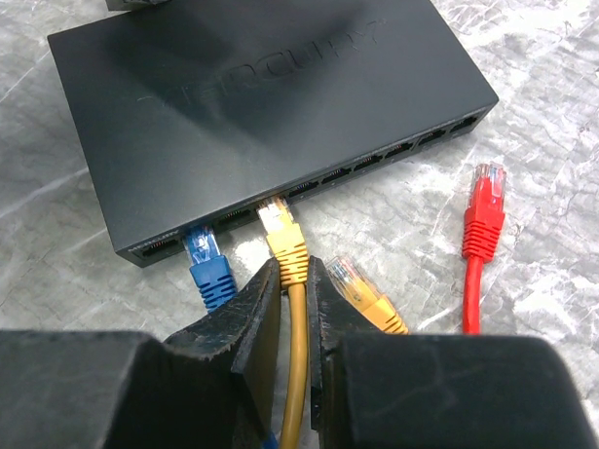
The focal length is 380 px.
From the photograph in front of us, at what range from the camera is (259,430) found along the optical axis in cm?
9.2

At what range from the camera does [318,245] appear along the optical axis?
0.517ft

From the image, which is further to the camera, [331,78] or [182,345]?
[331,78]

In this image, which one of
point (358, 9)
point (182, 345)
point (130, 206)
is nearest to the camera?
point (182, 345)

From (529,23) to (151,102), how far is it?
0.645 feet

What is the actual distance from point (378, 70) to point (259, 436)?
0.452 feet

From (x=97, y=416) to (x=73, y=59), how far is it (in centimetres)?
16.3

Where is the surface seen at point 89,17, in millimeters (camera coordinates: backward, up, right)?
(-189, 103, -105)

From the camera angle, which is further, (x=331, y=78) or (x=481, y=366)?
(x=331, y=78)

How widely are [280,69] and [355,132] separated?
40mm

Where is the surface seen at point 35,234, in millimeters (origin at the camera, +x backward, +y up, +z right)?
(-155, -4, -107)

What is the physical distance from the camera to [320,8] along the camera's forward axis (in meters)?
0.164

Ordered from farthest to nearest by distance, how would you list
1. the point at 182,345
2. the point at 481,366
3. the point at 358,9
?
1. the point at 358,9
2. the point at 182,345
3. the point at 481,366

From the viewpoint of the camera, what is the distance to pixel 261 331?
9.1 centimetres

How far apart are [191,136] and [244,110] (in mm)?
23

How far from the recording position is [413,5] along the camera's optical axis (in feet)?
0.549

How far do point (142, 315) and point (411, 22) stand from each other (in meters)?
0.165

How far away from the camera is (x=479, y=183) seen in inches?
6.40

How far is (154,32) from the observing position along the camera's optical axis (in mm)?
157

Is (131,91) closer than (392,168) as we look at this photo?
Yes

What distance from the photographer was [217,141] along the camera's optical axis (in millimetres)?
143

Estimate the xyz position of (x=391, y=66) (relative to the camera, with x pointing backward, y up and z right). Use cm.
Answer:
(-15.7, 6.5, 3.8)

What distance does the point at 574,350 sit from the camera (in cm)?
14.8
